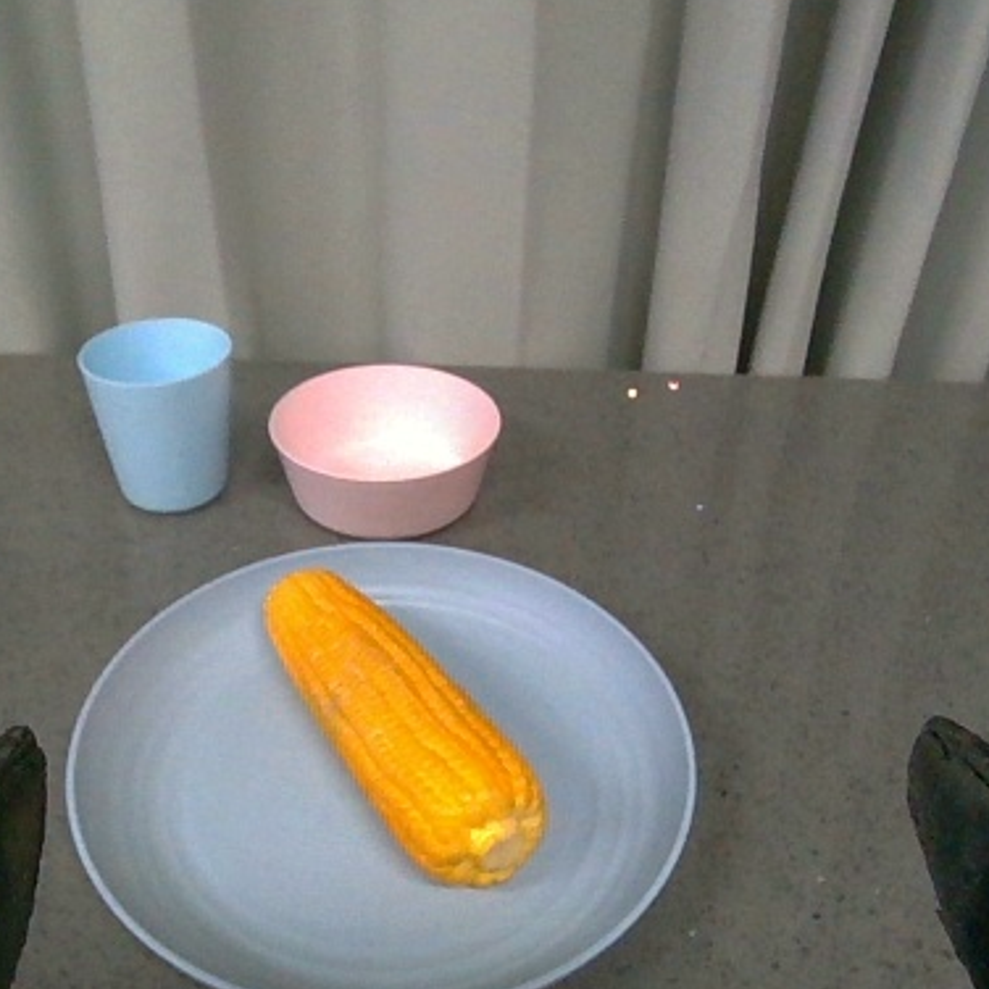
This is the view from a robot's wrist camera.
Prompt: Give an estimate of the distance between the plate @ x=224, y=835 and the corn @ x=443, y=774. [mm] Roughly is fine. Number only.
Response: 90

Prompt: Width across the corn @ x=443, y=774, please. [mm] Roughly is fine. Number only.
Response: 47

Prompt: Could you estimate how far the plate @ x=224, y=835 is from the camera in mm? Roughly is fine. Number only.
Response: 376

